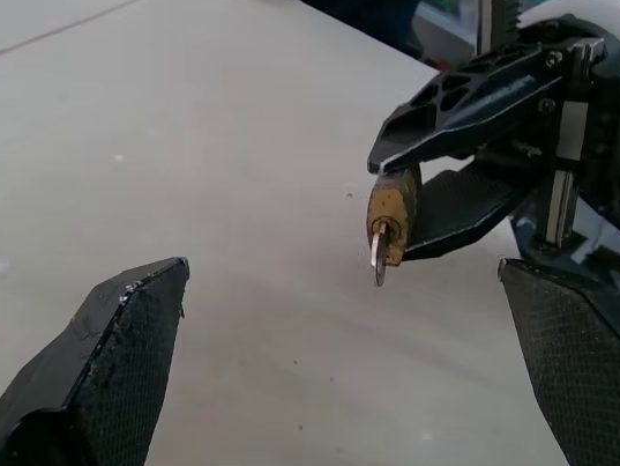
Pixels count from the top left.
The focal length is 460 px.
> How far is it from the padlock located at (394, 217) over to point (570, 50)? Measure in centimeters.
7.9 centimeters.
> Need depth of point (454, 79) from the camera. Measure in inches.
5.5 inches.
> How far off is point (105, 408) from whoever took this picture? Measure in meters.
0.062 meters.
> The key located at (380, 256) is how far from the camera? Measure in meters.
0.116 meters.
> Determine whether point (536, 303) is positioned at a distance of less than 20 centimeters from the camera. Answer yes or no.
Yes.
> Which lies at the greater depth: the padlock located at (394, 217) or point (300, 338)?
Point (300, 338).
